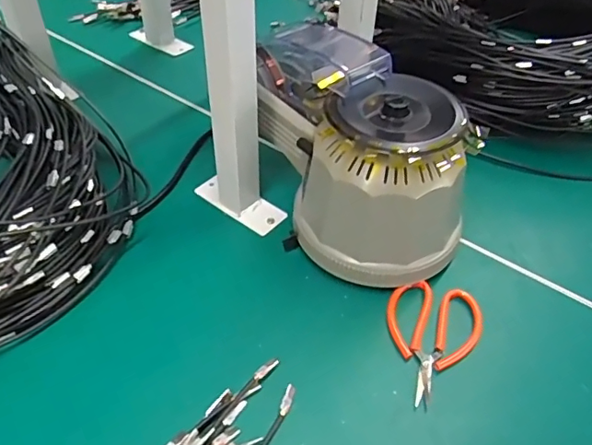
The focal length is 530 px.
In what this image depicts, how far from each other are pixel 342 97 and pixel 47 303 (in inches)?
11.89

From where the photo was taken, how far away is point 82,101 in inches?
25.00

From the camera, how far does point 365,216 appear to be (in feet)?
1.41

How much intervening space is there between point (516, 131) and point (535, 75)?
78 millimetres

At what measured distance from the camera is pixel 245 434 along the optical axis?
38.6cm

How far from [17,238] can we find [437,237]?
13.81 inches

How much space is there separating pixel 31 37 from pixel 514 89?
0.57 m

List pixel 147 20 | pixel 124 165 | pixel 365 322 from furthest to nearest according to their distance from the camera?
pixel 147 20
pixel 124 165
pixel 365 322

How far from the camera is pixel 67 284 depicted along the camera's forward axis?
466 millimetres

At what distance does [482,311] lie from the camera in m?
0.46

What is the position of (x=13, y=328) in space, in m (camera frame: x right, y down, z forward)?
(-0.225, 0.084, 0.440)

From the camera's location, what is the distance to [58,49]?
76.8 centimetres

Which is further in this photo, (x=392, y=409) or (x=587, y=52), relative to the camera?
(x=587, y=52)

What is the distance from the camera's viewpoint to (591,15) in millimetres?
760

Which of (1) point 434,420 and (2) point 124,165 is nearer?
(1) point 434,420

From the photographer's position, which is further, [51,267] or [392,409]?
[51,267]

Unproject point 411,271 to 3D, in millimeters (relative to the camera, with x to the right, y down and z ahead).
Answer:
(103, 44, 466)

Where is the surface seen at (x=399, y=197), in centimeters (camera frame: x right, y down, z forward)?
(8.3, -2.0, 41.4)

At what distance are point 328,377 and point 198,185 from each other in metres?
0.26

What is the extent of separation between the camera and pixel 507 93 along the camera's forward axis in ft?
1.98

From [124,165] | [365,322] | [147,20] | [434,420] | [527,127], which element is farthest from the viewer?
[147,20]

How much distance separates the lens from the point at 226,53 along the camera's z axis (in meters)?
0.41

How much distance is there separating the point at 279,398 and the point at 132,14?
2.255ft
